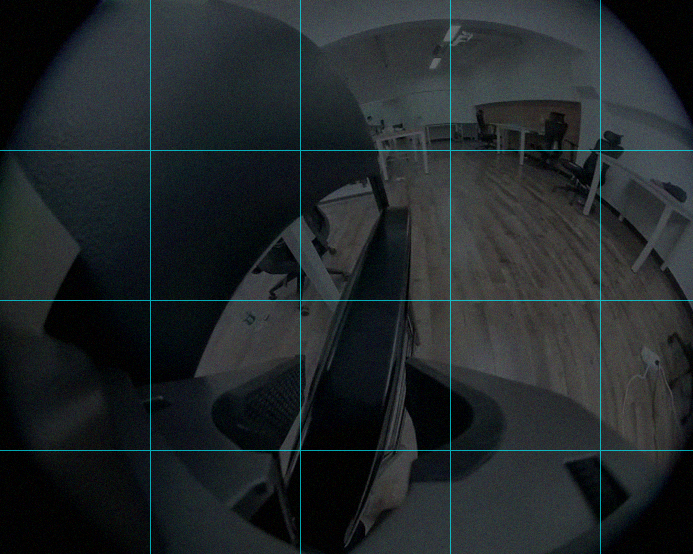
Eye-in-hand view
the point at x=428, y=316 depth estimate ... 0.84 m
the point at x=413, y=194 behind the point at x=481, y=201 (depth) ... 0.63 m
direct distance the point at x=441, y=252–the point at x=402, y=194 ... 1.37 m
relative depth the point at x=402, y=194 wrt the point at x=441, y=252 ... 0.97 m
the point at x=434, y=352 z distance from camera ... 0.70 m
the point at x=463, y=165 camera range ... 2.12 m
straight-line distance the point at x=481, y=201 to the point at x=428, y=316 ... 1.43 m
